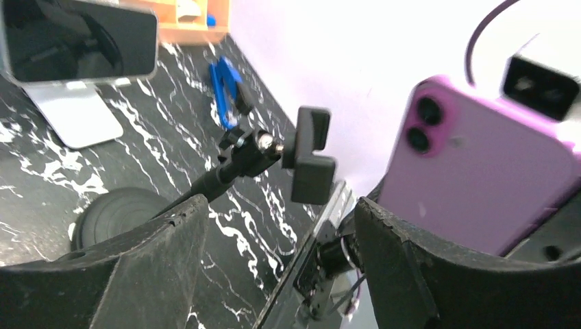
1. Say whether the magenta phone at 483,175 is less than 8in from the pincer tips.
Yes
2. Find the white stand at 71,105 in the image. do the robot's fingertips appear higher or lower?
In the image, the robot's fingertips appear lower than the white stand at 71,105.
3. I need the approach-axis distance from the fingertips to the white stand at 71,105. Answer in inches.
About 6.6in, forward only.
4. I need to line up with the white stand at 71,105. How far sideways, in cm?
That's 22.6cm left.
